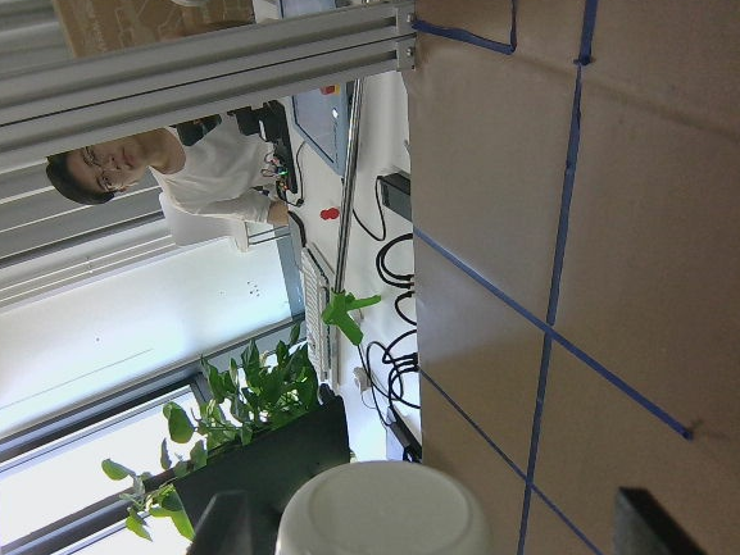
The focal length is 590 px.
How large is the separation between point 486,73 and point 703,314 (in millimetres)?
267

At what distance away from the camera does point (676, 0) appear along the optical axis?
34.7 cm

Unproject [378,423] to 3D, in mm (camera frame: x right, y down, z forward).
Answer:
(20, 332, 1343)

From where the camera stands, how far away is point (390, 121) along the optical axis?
2.753 ft

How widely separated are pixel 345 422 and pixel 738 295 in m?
0.829

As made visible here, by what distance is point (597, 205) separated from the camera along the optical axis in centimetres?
45.9

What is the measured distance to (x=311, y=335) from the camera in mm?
1535

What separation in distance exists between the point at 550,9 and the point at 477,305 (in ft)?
1.083

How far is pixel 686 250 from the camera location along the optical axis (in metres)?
0.401

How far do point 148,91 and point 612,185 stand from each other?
37.1 centimetres

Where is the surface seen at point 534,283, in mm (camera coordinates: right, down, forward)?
(157, 6, 564)

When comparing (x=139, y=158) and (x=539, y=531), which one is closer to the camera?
(x=539, y=531)

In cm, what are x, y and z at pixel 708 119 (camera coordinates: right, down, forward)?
(20.6, -9.6, 35.5)

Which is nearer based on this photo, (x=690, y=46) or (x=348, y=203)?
(x=690, y=46)

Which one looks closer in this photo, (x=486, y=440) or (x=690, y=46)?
(x=690, y=46)

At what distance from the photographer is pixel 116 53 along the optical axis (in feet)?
1.552

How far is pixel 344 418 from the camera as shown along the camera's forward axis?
1103 millimetres

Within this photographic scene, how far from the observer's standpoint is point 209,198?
66.89 inches

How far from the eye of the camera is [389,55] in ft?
1.887

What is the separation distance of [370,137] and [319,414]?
0.493 m

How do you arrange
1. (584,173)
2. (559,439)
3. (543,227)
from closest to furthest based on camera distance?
(584,173) < (543,227) < (559,439)

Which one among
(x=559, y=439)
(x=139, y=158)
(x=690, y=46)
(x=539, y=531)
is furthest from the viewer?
(x=139, y=158)

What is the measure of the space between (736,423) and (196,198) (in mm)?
1512
